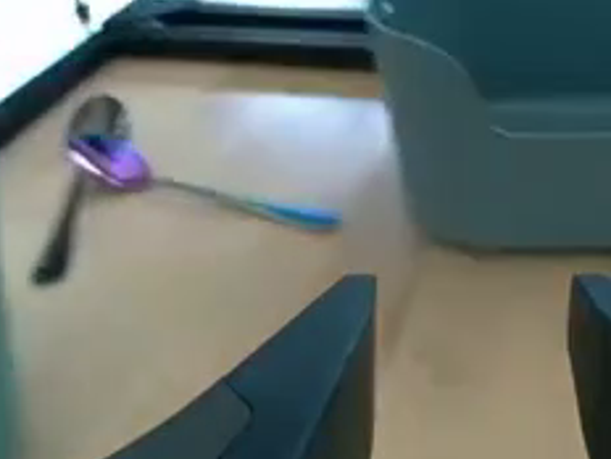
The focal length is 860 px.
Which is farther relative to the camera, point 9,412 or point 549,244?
point 549,244

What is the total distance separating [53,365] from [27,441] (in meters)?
0.042

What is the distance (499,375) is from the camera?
1.157ft

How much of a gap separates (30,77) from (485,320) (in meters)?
0.372

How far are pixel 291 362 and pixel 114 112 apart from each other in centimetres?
50.1

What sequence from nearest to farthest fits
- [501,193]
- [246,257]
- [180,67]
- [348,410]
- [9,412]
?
[348,410] → [9,412] → [501,193] → [246,257] → [180,67]

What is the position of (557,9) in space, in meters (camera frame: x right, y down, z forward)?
(0.152, -0.132, 0.493)

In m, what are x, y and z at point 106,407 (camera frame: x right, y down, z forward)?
(-0.079, 0.071, 0.364)

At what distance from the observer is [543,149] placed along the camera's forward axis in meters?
0.361

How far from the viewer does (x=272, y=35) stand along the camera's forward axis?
637 mm

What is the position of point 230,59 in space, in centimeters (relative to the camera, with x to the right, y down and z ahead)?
(-5.5, -12.9, 64.4)

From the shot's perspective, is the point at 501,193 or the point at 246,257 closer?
the point at 501,193

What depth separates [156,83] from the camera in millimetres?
626

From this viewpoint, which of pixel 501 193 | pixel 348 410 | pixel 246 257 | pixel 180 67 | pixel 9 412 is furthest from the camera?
pixel 180 67

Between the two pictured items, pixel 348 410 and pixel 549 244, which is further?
pixel 549 244

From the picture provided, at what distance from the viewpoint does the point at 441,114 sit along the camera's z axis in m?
0.368

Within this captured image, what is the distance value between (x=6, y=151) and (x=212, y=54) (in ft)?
0.559

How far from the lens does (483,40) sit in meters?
0.509

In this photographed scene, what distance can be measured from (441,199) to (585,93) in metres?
0.178

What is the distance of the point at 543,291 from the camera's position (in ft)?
1.290

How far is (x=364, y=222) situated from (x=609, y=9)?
0.201m

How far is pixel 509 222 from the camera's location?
1.303 ft

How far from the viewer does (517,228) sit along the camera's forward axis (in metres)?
0.399
